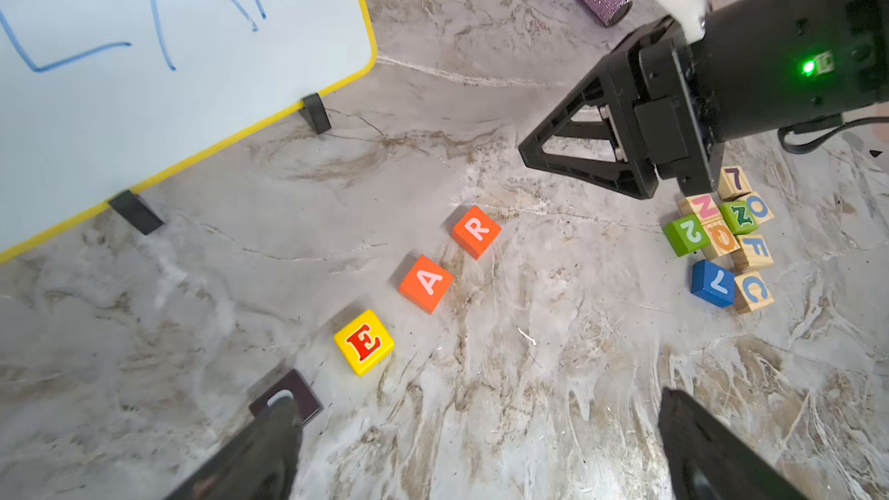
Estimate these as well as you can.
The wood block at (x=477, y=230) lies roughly twenty-one centimetres from the fingertips.
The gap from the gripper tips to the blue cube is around thirty-one centimetres.
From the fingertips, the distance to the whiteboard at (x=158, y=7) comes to twenty-eight centimetres.
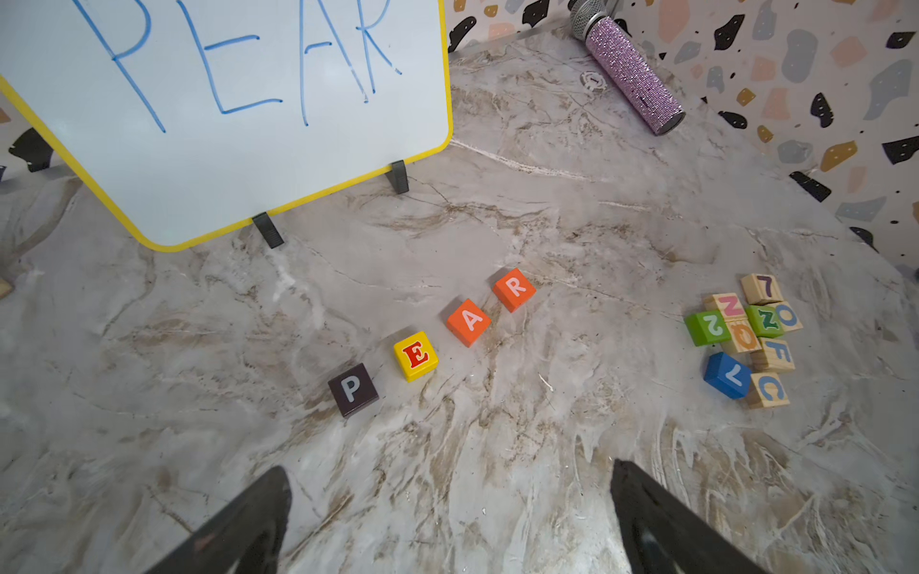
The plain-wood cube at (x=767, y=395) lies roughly thirty-six centimetres from the fingertips.
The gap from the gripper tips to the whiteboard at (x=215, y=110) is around twenty-nine centimetres.
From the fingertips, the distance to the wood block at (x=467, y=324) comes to nineteen centimetres.
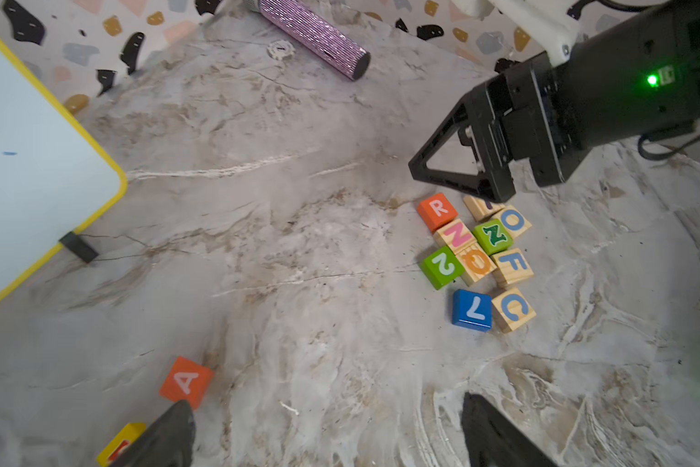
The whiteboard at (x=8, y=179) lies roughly thirty-two centimetres from the fingertips.
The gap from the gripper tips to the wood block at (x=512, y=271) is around twenty-seven centimetres.
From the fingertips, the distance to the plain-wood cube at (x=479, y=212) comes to twenty-nine centimetres.
